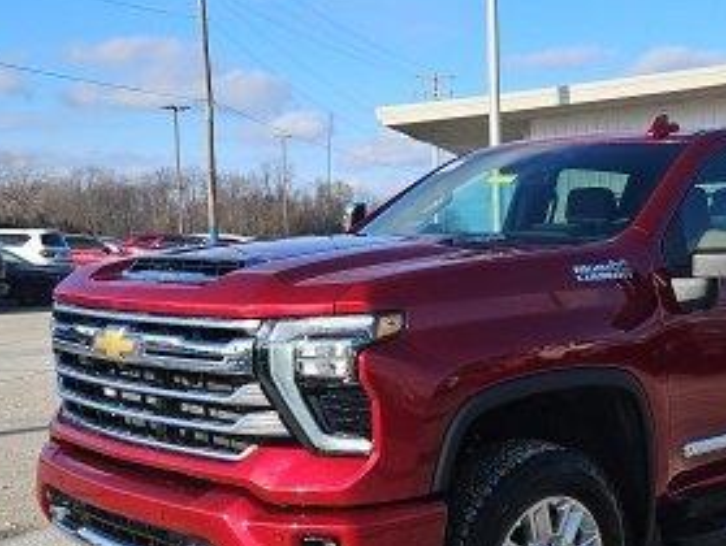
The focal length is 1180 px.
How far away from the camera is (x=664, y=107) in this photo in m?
26.5

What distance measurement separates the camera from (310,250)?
4141 millimetres

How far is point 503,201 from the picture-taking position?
486cm

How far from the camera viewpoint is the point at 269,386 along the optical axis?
346 centimetres

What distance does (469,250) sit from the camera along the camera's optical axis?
160 inches

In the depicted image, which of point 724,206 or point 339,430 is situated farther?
point 724,206

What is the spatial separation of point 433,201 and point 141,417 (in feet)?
5.96

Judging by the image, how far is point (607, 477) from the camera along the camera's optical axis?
13.6 feet

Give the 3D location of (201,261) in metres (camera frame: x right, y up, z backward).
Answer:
(-0.53, 0.03, -4.00)

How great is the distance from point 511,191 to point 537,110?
23103 millimetres

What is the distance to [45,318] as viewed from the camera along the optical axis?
81.5 ft

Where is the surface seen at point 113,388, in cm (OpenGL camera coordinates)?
(-84, -40, -411)

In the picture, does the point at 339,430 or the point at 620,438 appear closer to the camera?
the point at 339,430

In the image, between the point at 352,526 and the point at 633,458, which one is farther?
the point at 633,458

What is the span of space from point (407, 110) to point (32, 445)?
20.8 meters

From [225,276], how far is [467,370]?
83 cm

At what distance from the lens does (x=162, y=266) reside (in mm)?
4253

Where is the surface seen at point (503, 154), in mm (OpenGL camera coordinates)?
(635, 531, -5312)

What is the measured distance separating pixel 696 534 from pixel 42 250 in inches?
1099

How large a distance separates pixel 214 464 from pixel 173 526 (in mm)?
229

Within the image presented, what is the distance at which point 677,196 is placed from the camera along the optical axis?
14.4 ft
